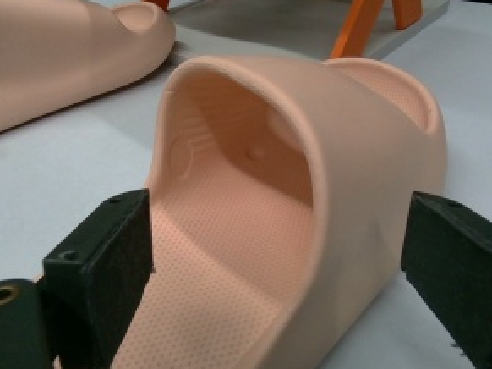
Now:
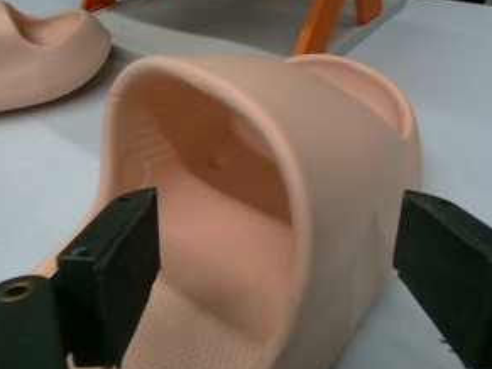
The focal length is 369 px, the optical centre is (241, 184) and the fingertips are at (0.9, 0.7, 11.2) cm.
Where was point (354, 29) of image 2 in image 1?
[392, 34]
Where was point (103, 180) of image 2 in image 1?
[155, 162]
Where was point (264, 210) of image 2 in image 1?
[293, 199]
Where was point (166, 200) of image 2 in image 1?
[205, 187]
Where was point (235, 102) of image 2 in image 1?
[273, 99]
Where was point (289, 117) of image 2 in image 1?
[320, 115]
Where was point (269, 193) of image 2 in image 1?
[298, 185]
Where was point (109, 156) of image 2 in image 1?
[160, 143]
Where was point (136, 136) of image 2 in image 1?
[184, 126]
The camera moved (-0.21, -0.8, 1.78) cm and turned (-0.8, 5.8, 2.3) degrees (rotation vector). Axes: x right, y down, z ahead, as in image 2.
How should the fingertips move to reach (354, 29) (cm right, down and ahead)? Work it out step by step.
Same point in image 1: (392, 34)
Lens distortion: small
Corrected for the turn = (392, 34) rotated by (0.8, -5.8, -2.3) degrees = (345, 28)
Shift in x = 345 - 354 = -9 px, too small to triangulate
Estimated depth ≈ 30.1 cm
Right of the camera = (x - centre x) * depth / focal length = (354 - 241) * 30.1 / 369 = 9.2 cm
Down from the camera = (y - centre y) * depth / focal length = (29 - 184) * 30.1 / 369 = -12.6 cm
Offset = (right, down, depth) - fingertips = (9.2, -12.6, 30.1) - (0.9, 0.7, 11.2) = (8.3, -13.3, 18.9) cm
Between the fingers? no
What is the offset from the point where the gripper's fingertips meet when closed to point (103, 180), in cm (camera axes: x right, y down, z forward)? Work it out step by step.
Same point in image 1: (155, 162)
Lens distortion: small
Corrected for the turn = (155, 162) rotated by (0.8, -5.8, -2.3) degrees = (113, 160)
Shift in y = 160 - 180 = -20 px
Pixels from centre = 160 - 184 = -24 px
Depth = (focal length * move down - pixels from centre * move ahead) / shift = (369 * (-0.8) - (-24) * 1.78) / (-20) = (-295.2 - (-42.72)) / (-20) = -252.48 / (-20) = 12.6 cm
Right of the camera = (x - centre x) * depth / focal length = (103 - 241) * 12.6 / 369 = -4.7 cm
Down from the camera = (y - centre y) * depth / focal length = (180 - 184) * 12.6 / 369 = -0.1 cm
Offset = (right, down, depth) - fingertips = (-4.7, -0.1, 12.6) - (0.9, 0.7, 11.2) = (-5.6, -0.8, 1.4) cm
Between the fingers? no
